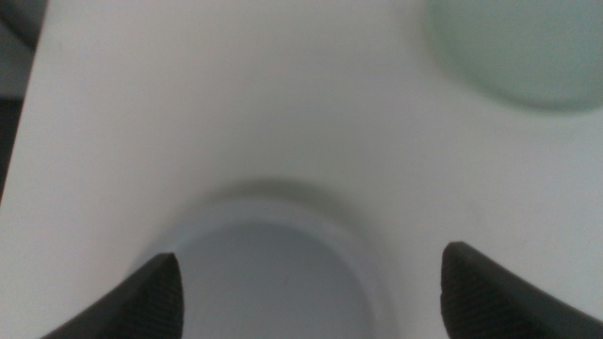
- what correction lines the end effector up with the mint bowl seen at (518, 47)? horizontal and vertical
No need to be exact.
- 179 mm to the right, 39 mm up
- Left of the end effector or right of it, where's the grey bowl seen at (274, 277)?
- left
- How far ahead of your fingertips is the mint bowl seen at (518, 47), counting only the way the gripper faces? No need to be exact.
- 272 mm
